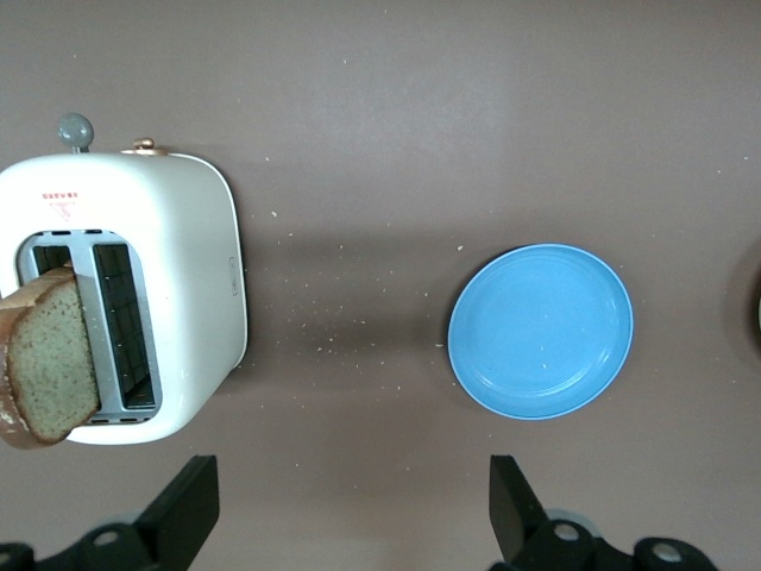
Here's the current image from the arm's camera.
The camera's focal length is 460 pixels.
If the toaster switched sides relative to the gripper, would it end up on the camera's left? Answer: No.
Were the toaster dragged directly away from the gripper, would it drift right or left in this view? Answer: Left.
